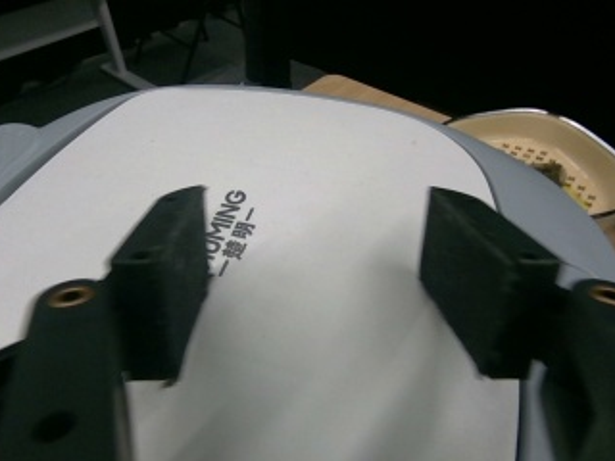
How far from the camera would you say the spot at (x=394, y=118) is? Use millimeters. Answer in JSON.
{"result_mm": 164}
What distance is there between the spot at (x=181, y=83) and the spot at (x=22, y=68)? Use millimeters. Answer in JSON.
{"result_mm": 726}
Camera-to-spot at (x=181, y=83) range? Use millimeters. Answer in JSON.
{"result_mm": 1966}
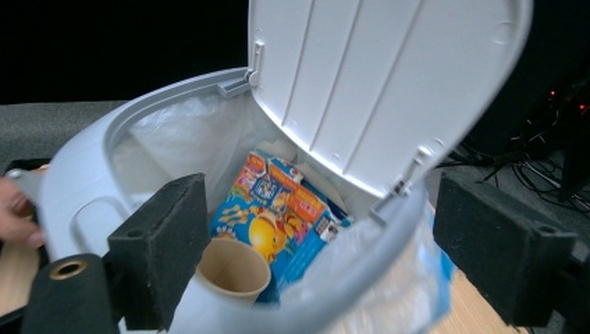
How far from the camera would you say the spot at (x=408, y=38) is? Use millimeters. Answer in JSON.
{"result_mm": 153}
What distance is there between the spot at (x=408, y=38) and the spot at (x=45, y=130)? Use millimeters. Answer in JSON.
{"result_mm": 1683}
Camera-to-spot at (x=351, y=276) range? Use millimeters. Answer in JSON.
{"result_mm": 138}
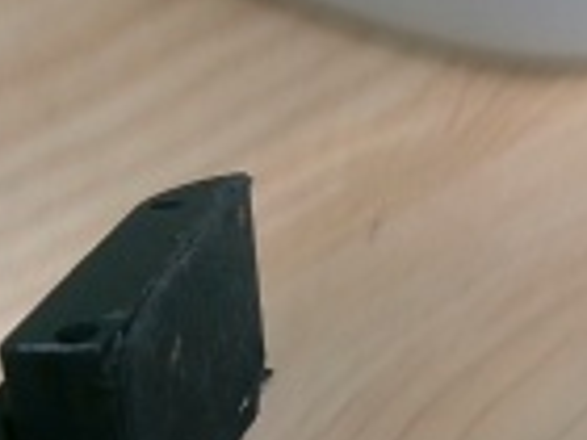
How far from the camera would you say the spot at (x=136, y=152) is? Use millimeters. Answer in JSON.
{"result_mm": 181}
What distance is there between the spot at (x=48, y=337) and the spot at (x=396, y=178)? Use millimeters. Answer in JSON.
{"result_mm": 107}
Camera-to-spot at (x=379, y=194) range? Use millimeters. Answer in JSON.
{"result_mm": 173}
